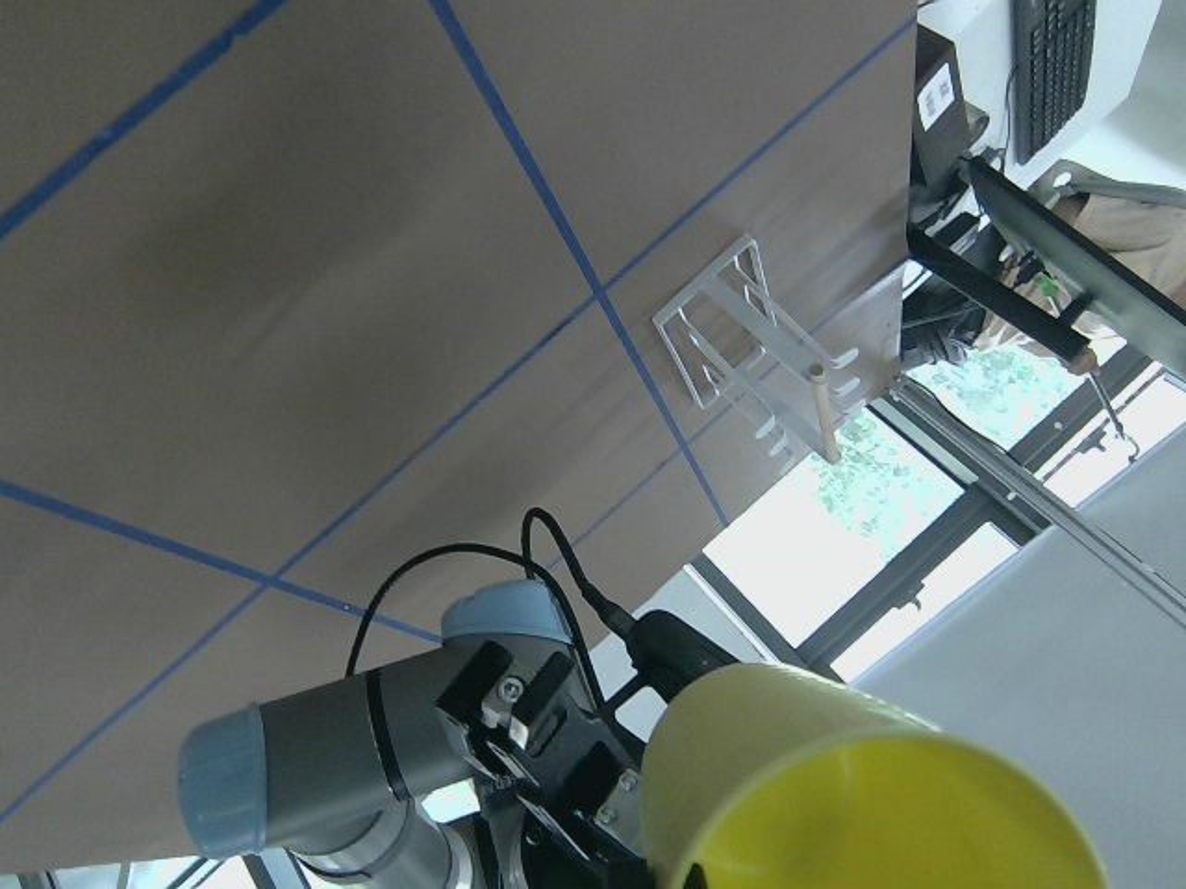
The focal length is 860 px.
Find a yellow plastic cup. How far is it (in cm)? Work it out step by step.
Location: (899, 804)
Edges: (643, 776), (1029, 776)
Size in the image = 1029 − 643 = 386 px
Actual size ≈ 8.8 cm
Distance from the camera = focal length × actual size / size in the image = 860 × 8.8 / 386 = 19.6 cm
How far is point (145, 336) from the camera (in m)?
0.524
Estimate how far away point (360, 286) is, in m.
0.607
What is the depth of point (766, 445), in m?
1.340
